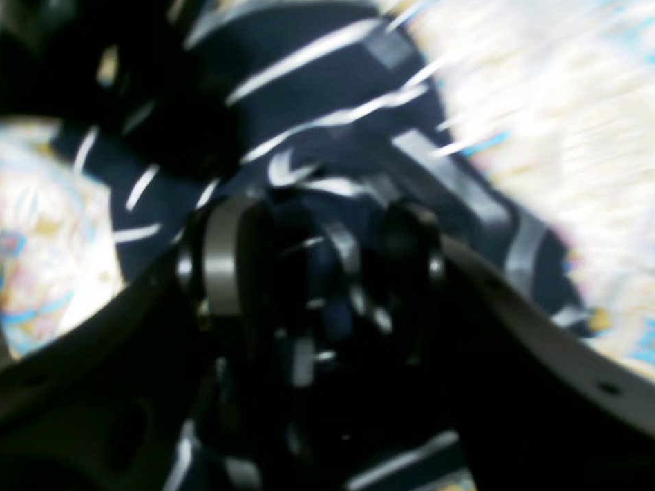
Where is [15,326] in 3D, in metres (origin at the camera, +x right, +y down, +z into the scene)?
(-0.177, 0.046, 0.209)

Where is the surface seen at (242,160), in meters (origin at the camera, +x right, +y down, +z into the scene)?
(-0.042, -0.041, 0.183)

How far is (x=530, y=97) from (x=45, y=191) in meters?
0.275

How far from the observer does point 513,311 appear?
73mm

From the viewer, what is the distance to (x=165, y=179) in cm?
18.2

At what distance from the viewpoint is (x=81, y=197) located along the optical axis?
0.663 ft

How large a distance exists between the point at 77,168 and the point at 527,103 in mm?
246

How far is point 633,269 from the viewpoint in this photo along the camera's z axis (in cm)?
22.7

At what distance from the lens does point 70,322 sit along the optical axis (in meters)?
0.212

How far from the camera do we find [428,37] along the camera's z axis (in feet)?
0.677

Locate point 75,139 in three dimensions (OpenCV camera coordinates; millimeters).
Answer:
(-124, -52, 183)

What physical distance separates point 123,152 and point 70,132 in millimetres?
31

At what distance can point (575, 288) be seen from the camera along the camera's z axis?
0.740 ft

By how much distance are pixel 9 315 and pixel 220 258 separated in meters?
0.203

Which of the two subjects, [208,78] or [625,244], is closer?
[208,78]

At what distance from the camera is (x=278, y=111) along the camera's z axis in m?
0.184

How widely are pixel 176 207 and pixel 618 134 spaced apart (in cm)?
24.8

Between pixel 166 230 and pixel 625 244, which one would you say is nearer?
pixel 166 230

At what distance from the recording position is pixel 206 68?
0.588 feet

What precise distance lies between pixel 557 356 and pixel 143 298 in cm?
7.6
